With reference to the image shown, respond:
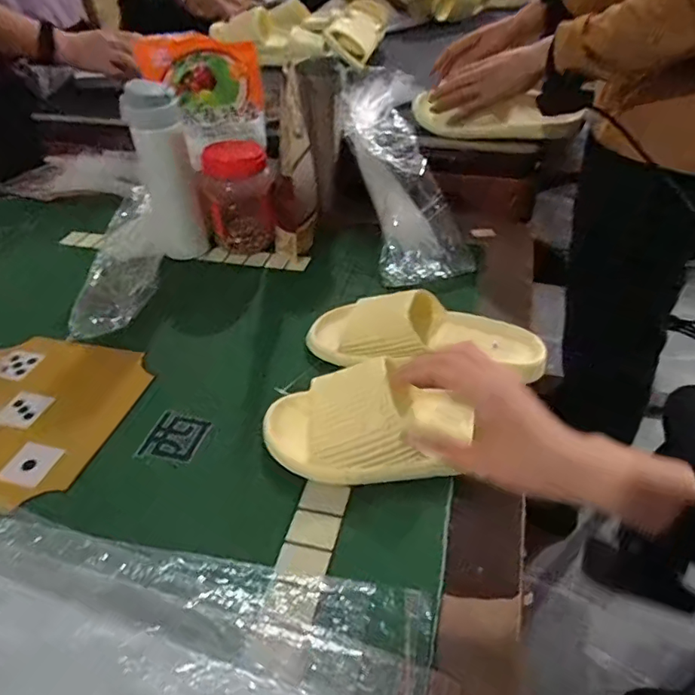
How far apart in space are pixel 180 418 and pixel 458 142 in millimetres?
613

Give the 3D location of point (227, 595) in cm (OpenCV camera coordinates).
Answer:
(-8.3, 17.1, 35.4)

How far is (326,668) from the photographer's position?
32.2cm

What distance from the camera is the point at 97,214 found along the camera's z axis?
2.886 feet

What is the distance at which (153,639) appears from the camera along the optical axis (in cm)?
34.1

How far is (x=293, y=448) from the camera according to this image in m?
0.453

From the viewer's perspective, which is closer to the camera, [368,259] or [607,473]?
[607,473]

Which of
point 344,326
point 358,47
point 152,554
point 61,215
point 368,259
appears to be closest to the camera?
point 152,554

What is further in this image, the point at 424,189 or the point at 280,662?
the point at 424,189

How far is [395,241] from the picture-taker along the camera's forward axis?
0.736 m

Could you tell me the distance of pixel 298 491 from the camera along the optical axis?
43.7 centimetres

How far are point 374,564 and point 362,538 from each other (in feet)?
0.078

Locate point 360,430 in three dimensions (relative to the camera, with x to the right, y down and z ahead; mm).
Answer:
(11, 70, 436)

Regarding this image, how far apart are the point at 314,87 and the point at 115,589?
68.9 centimetres

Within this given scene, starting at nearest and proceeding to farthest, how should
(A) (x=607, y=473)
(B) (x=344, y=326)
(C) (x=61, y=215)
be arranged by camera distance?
(A) (x=607, y=473) → (B) (x=344, y=326) → (C) (x=61, y=215)

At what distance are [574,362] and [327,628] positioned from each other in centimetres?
97.0

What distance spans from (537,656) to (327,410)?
2.384 feet

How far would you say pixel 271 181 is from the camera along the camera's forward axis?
0.715 metres

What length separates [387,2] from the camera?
1.521m

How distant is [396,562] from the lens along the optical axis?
1.284ft

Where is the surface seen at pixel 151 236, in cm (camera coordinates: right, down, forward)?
(-28.4, -16.1, 74.9)

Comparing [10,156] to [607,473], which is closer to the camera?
[607,473]

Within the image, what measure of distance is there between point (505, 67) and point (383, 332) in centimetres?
49.9
